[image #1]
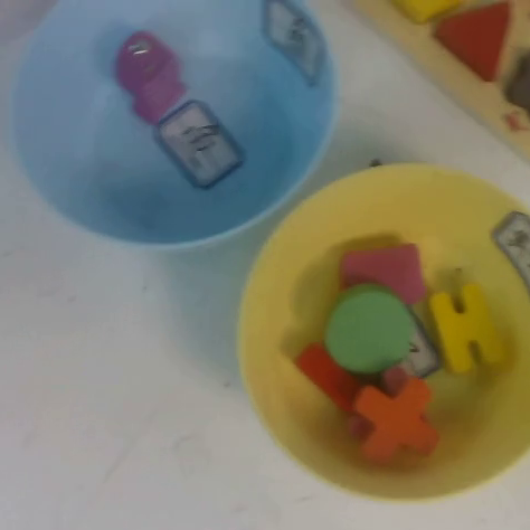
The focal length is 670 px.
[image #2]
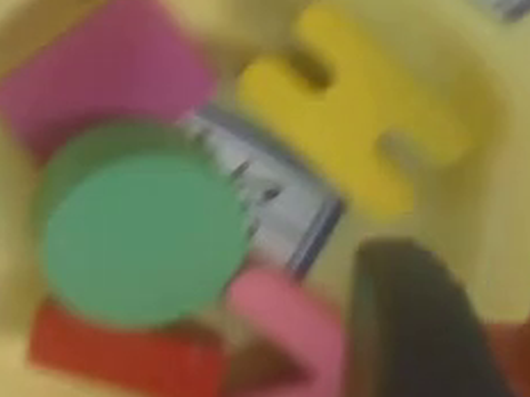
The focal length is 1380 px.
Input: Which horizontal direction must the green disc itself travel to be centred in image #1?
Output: left
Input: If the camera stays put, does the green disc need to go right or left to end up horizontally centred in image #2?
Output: right
